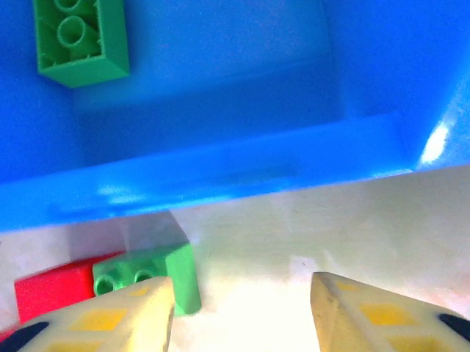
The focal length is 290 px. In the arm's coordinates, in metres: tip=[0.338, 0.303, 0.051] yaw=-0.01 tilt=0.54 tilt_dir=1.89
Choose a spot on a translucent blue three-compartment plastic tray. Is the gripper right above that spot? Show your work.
Translucent blue three-compartment plastic tray: pixel (248, 97)
Going straight down, the gripper lands at: (257, 262)
Offset right in the picture ≈ -0.001 m
Offset up in the picture ≈ 0.075 m
Picture right, in the arm's axes = (cos(yaw), sin(yaw)) = (cos(-0.01), sin(-0.01)) = (1.000, -0.010)
Picture up, in the arm's axes = (-sin(yaw), cos(yaw)) = (0.010, 1.000)
Move = offset right × picture right + offset up × picture up = -0.001 × (1.000, -0.010) + 0.075 × (0.010, 1.000) = (0.000, 0.075) m
Target = tip + move = (0.338, 0.303) + (0.000, 0.075) = (0.338, 0.378) m
Length of the move = √(0.000² + 0.075²) = 0.075 m
Lined up (within 0.02 m)? 0.075 ≥ 0.02, so no
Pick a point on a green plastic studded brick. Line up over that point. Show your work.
Green plastic studded brick: pixel (81, 33)
Going straight down, the gripper lands at: (257, 262)
Offset right in the picture ≈ -0.072 m
Offset up in the picture ≈ 0.104 m
Picture right, in the arm's axes = (cos(yaw), sin(yaw)) = (cos(-0.01), sin(-0.01)) = (1.000, -0.010)
Picture up, in the arm's axes = (-sin(yaw), cos(yaw)) = (0.010, 1.000)
Move = offset right × picture right + offset up × picture up = -0.072 × (1.000, -0.010) + 0.104 × (0.010, 1.000) = (-0.071, 0.105) m
Target = tip + move = (0.338, 0.303) + (-0.071, 0.105) = (0.267, 0.408) m
Length of the move = √((-0.071)² + 0.105²) = 0.127 m
Lined up before the move (within 0.02 m)? 0.127 ≥ 0.02, so no
